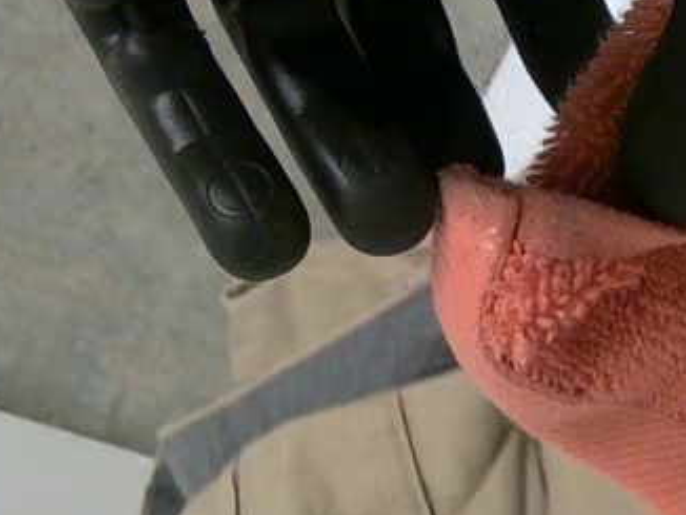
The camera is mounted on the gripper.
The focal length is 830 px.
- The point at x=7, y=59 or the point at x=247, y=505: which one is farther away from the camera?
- The point at x=7, y=59.
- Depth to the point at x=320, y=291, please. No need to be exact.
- 35 cm.
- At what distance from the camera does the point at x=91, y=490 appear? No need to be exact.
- 54 cm.
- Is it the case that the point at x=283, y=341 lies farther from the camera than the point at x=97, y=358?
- Nope.
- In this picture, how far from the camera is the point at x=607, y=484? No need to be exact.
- 21 cm.
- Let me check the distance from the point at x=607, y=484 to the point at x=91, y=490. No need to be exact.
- 41 cm.
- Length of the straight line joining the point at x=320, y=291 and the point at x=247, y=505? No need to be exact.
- 10 cm.
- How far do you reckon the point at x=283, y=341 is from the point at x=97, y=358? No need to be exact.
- 28 cm.
